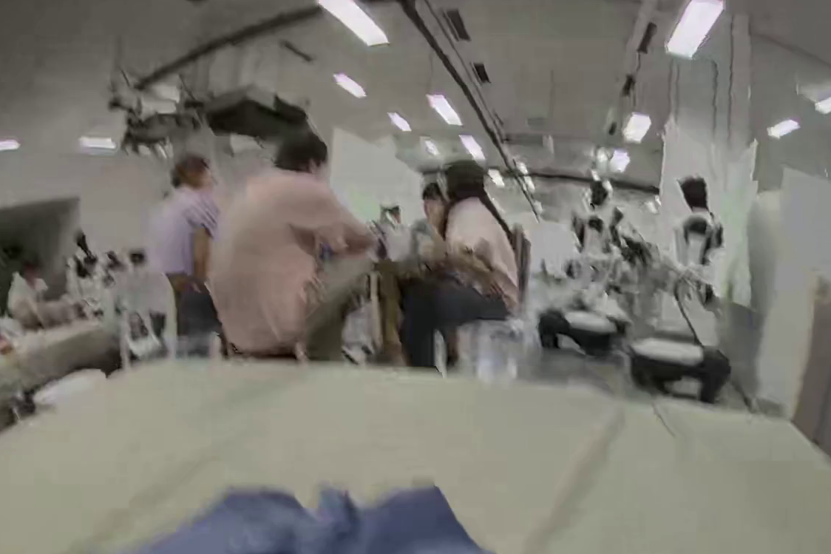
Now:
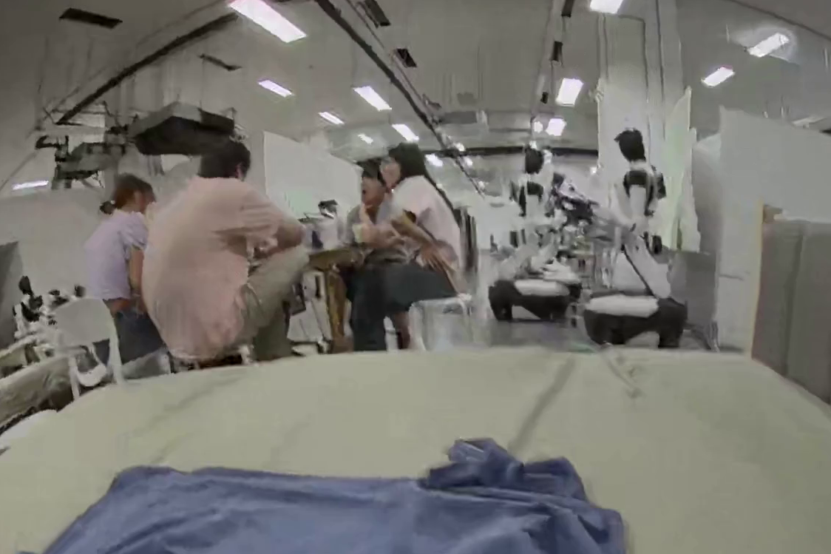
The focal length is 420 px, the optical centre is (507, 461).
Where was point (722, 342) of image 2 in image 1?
[761, 398]
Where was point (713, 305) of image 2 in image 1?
[756, 360]
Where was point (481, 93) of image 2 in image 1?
[551, 118]
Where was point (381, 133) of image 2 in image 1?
[448, 144]
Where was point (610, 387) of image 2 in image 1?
[659, 446]
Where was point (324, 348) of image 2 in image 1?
[372, 353]
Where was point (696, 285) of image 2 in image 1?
[741, 339]
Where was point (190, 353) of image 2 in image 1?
[246, 342]
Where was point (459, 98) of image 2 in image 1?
[529, 121]
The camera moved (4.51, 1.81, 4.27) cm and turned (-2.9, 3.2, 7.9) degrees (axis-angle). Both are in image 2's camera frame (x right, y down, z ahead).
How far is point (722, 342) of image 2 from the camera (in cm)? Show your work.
In image 1: (761, 398)
Lens distortion: too large to triangulate
Depth ≈ 271.9 cm
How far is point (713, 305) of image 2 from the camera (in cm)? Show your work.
In image 1: (756, 360)
Lens distortion: too large to triangulate
Depth ≈ 266.5 cm
